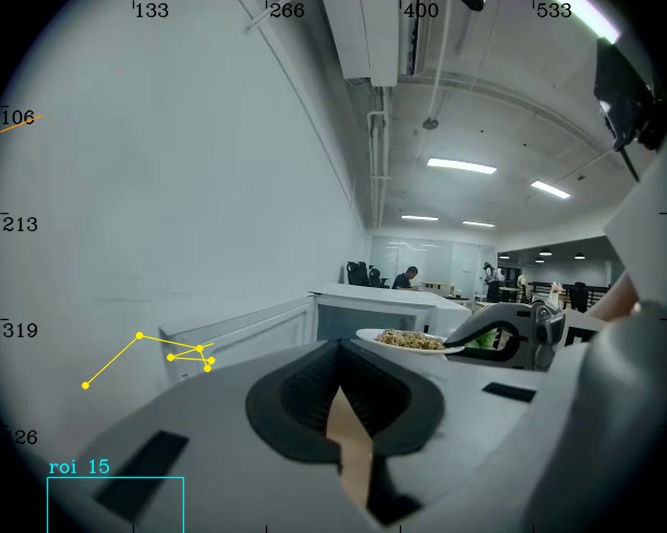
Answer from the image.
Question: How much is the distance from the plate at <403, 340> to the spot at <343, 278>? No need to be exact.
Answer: 2.5 m.

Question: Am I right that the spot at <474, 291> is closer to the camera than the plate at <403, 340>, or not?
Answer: No.

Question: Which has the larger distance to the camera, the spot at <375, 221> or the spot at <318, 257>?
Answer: The spot at <375, 221>.

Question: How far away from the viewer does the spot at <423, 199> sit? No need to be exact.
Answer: 4.6 m.

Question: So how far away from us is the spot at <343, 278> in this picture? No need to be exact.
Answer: 2.7 m.

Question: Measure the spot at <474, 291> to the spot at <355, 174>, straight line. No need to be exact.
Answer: 5.2 m.

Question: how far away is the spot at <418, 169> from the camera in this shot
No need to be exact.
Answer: 3.3 m.

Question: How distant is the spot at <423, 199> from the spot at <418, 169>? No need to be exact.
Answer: 1.5 m.

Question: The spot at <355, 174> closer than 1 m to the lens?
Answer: No.

